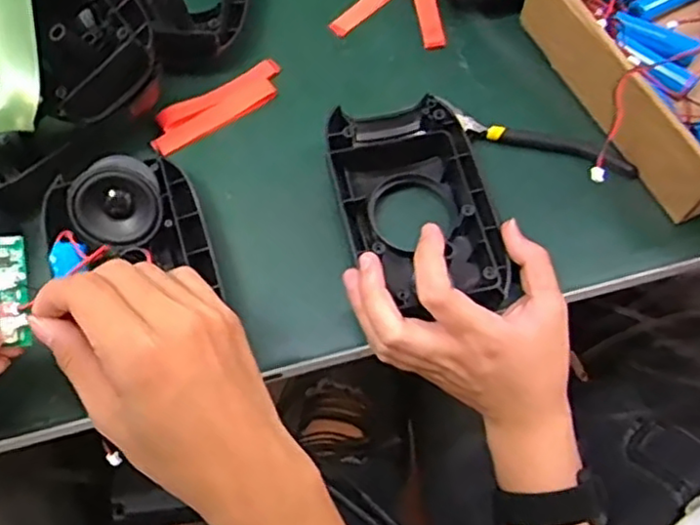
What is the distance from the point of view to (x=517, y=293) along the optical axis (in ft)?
1.41

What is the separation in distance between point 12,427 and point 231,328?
0.19 m

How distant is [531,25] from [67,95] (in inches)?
13.19

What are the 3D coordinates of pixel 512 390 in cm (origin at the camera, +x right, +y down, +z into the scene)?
(9.8, 7.8, 40.1)

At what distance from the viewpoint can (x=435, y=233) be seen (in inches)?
15.09

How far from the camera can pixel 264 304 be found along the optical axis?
439 millimetres

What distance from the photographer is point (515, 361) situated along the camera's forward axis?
1.286 feet

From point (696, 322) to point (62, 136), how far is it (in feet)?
1.89

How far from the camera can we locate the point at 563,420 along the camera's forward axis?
41.4cm

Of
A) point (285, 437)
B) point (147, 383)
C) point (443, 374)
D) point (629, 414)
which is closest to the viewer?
point (147, 383)

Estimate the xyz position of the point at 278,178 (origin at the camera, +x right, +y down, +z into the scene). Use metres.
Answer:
(-0.052, -0.062, 0.487)

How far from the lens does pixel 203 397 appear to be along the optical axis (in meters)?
0.30

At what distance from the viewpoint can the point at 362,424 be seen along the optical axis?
595mm

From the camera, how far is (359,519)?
543 mm

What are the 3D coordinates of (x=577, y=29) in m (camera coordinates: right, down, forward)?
(0.155, -0.159, 0.452)

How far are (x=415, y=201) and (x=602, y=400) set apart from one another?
277mm

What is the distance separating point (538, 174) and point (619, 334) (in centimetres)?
26.9

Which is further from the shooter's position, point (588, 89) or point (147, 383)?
point (588, 89)

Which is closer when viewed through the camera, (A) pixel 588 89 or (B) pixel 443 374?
(B) pixel 443 374

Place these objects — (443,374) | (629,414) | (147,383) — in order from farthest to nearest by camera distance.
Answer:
(629,414) > (443,374) > (147,383)

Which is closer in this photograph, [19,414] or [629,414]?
[19,414]

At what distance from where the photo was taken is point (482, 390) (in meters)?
0.41

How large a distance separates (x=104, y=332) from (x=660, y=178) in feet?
1.18
